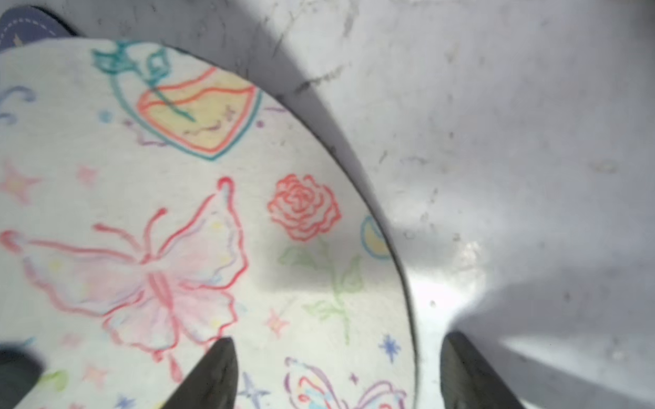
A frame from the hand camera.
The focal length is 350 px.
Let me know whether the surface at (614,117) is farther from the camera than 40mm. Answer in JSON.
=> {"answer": true}
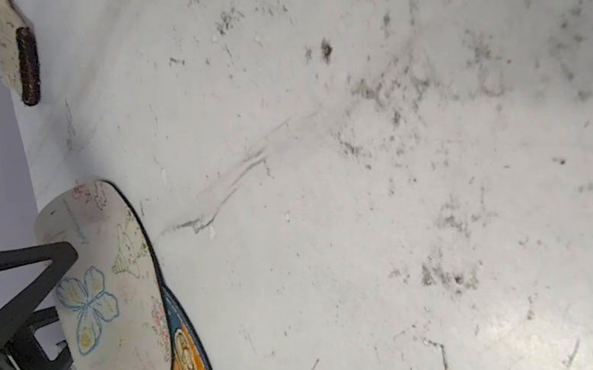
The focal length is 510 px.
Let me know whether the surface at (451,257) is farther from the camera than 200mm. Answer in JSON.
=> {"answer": false}
